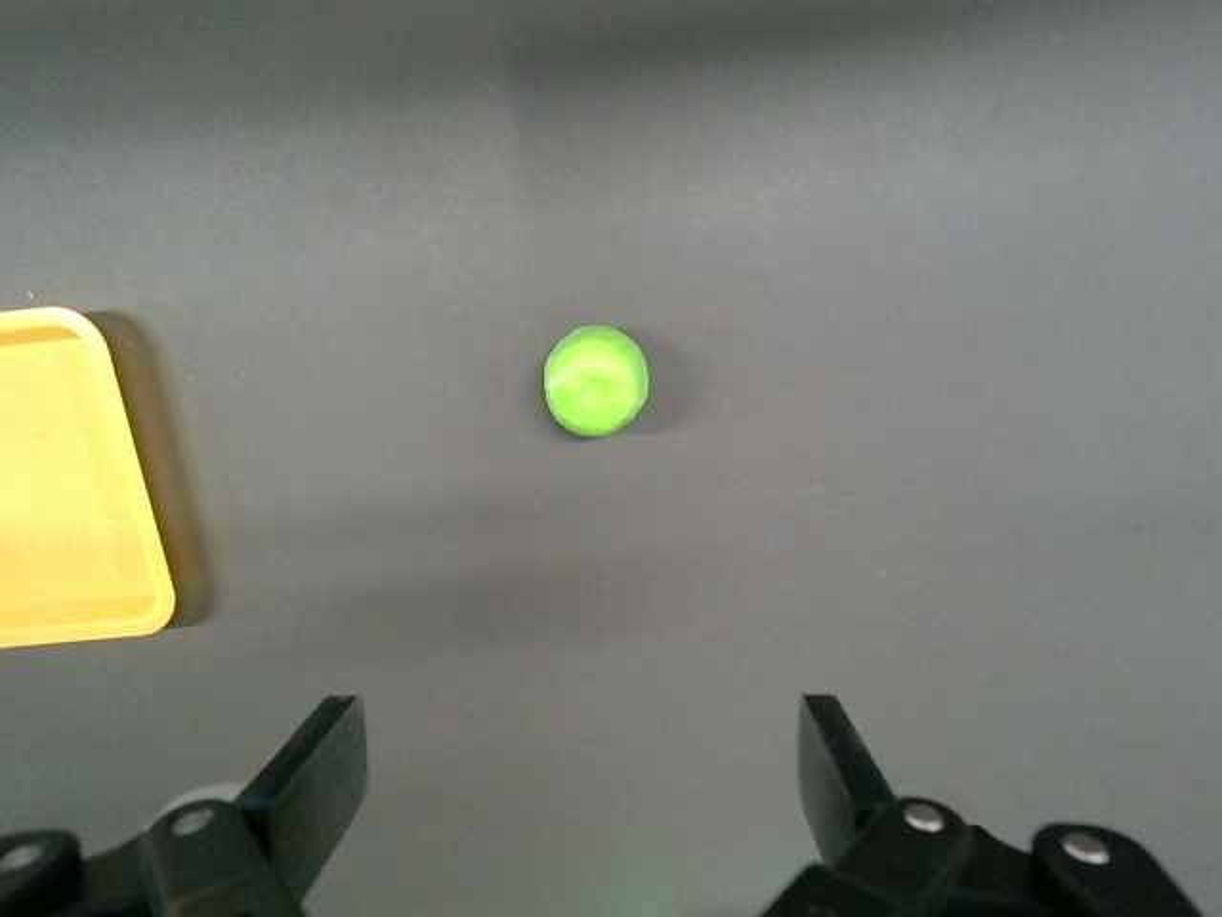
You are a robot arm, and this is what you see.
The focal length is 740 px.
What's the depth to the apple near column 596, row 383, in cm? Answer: I'd say 48.0 cm.
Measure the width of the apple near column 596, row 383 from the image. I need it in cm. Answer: That'd be about 7.0 cm.
